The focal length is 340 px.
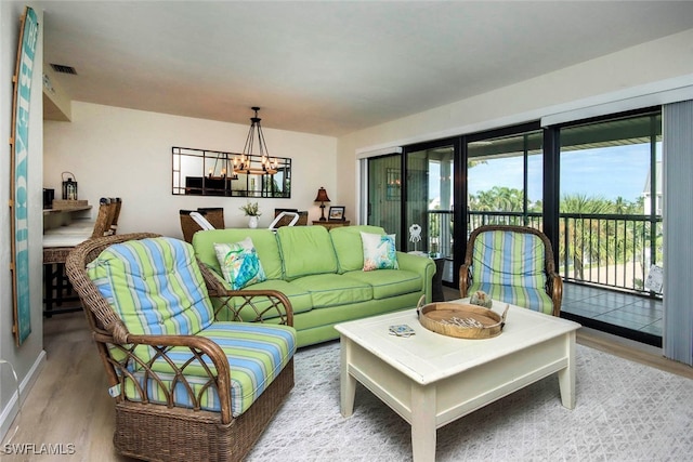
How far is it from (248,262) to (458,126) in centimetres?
315

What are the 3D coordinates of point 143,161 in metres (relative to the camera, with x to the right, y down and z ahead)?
(-2.97, -1.01, 5.02)

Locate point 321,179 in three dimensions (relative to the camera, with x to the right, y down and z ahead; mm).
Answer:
(-491, -1003, 6621)

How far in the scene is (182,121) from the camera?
207 inches

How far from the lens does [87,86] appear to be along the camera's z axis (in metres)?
3.96

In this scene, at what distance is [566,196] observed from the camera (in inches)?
144

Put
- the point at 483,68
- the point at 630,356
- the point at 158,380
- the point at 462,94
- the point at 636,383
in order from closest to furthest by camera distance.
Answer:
1. the point at 158,380
2. the point at 636,383
3. the point at 630,356
4. the point at 483,68
5. the point at 462,94

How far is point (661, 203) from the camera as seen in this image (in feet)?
9.80

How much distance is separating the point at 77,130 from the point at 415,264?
4.77 m

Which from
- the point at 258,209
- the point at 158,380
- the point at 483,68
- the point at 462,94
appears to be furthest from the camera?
the point at 258,209

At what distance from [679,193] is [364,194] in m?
4.22

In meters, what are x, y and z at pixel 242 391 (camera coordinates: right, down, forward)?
(-0.42, 0.64, 1.37)

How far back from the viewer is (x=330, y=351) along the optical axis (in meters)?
2.71

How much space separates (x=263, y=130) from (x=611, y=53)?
4.76 metres

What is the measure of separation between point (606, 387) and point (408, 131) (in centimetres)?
391

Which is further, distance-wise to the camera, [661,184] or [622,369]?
[661,184]

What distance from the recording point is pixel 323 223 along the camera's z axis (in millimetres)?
6105

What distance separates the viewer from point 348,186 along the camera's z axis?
21.1 ft

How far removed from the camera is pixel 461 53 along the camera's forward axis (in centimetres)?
301

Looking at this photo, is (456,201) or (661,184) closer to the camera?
(661,184)

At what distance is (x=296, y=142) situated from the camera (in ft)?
20.6

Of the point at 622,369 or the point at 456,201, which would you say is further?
the point at 456,201

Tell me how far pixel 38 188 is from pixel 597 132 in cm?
483
